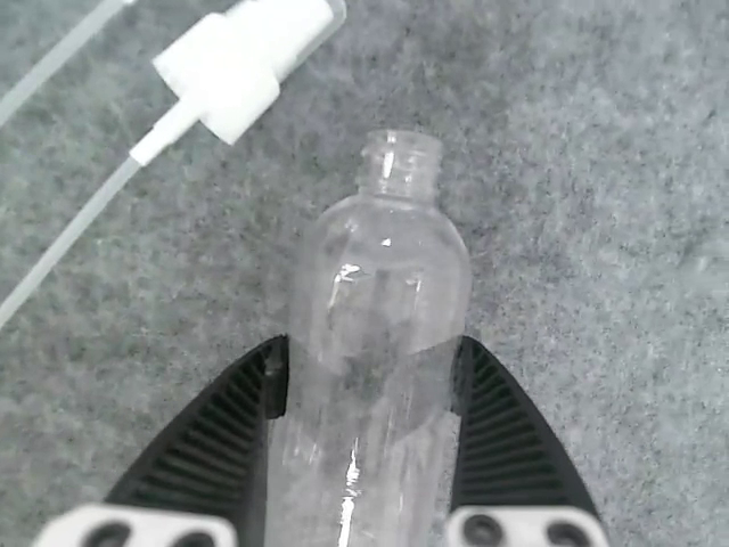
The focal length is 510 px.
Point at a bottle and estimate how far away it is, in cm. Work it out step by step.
Position in the image: (345, 356)
Edges: (289, 334), (454, 350)
Size in the image = sqrt((454 - 289)^2 + (350 - 334)^2) = 166 px
Real size ≈ 4.3 cm
Depth = focal length * real size / size in the image = 510 * 4.3 / 166 = 13.2 cm
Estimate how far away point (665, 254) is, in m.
0.171
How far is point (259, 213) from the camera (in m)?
0.132
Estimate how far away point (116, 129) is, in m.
0.120
